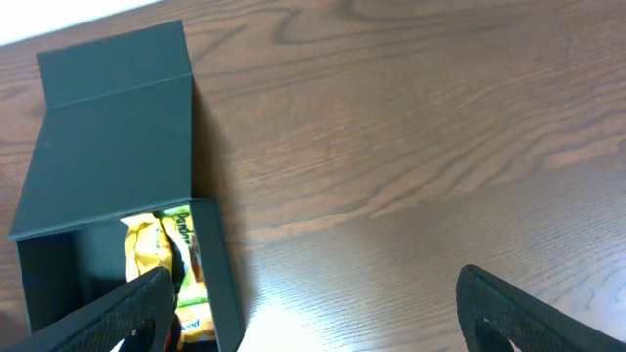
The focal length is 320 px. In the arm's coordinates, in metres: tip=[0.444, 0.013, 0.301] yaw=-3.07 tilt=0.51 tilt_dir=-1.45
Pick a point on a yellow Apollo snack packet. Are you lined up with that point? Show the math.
Yellow Apollo snack packet: at (147, 244)
Going straight down, the gripper lands at: (318, 221)
Error right in the image ≈ -0.200 m
Error up in the image ≈ -0.027 m
Image right, in the arm's axes = (cos(yaw), sin(yaw)) = (cos(-3.07), sin(-3.07)) = (-0.997, -0.072)
Image up, in the arm's axes = (-sin(yaw), cos(yaw)) = (0.072, -0.997)
Move = error right × image right + error up × image up = -0.200 × (-0.997, -0.072) + (-0.027) × (0.072, -0.997) = (0.197, 0.041) m
Target = tip + move = (0.444, 0.013) + (0.197, 0.041) = (0.641, 0.054) m
Length of the move = √(0.197² + 0.041²) = 0.201 m
Lined up (within 0.02 m)? 0.201 ≥ 0.02, so no
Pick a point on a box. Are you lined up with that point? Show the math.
Box: at (110, 172)
Going straight down, the gripper lands at: (318, 221)
Error right in the image ≈ -0.236 m
Error up in the image ≈ 0.056 m
Image right, in the arm's axes = (cos(yaw), sin(yaw)) = (cos(-3.07), sin(-3.07)) = (-0.997, -0.072)
Image up, in the arm's axes = (-sin(yaw), cos(yaw)) = (0.072, -0.997)
Move = error right × image right + error up × image up = -0.236 × (-0.997, -0.072) + 0.056 × (0.072, -0.997) = (0.239, -0.039) m
Target = tip + move = (0.444, 0.013) + (0.239, -0.039) = (0.683, -0.026) m
Length of the move = √(0.239² + (-0.039)²) = 0.242 m
Lined up (within 0.02 m)? 0.242 ≥ 0.02, so no
